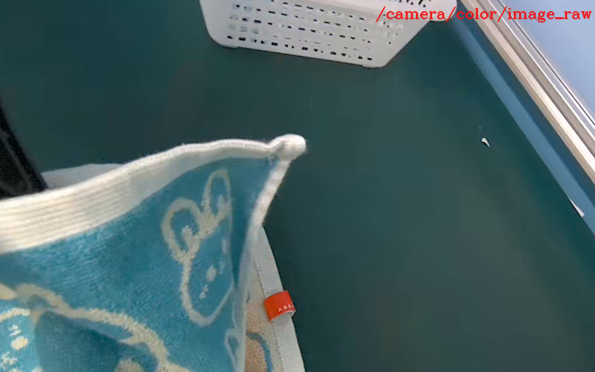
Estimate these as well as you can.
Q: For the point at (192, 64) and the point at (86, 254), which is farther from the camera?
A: In terms of distance to the camera, between the point at (192, 64) and the point at (86, 254) the larger belongs to the point at (192, 64).
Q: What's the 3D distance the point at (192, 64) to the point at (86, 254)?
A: The point at (192, 64) and the point at (86, 254) are 34.3 centimeters apart.
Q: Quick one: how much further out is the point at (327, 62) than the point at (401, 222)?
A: The distance from the camera to the point at (327, 62) exceeds that to the point at (401, 222) by 9.7 centimeters.
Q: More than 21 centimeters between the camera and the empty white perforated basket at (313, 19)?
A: yep
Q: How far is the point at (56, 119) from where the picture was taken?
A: The distance between the lens and the point at (56, 119) is 38.4 centimeters.
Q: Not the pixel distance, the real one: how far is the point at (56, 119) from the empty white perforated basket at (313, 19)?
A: The empty white perforated basket at (313, 19) lies at a distance from the point at (56, 119) of about 22.4 centimeters.
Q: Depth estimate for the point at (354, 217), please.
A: The scene depth at the point at (354, 217) is 38.8 centimeters.
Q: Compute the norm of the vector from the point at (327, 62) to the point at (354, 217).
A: Measured point to point, the point at (327, 62) and the point at (354, 217) are 18.9 centimeters apart.
